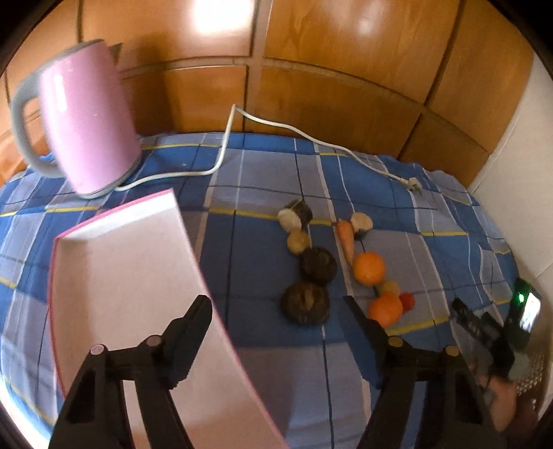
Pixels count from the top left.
(1) To centre the blue checked cloth at 438,244 in a zoomed-in view, which direction should the image itself be dragged, right or left? Format: JSON
Solution: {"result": "left"}
(2) Suppose the pink kettle at 102,153 stays put and the small tan round fruit at 298,240 is blown toward it. Would the small tan round fruit at 298,240 drift to the right in the photo? Format: JSON
Solution: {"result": "no"}
(3) If a scanner swept across the photo starting from its left edge, which would it reach first, the pink kettle at 102,153 or the small tan round fruit at 298,240? Format: JSON
Solution: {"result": "the pink kettle"}
(4) Sweeping upward from the bottom border of the picture, would the pink kettle at 102,153 be reached after the small tan round fruit at 298,240? Format: JSON
Solution: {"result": "yes"}
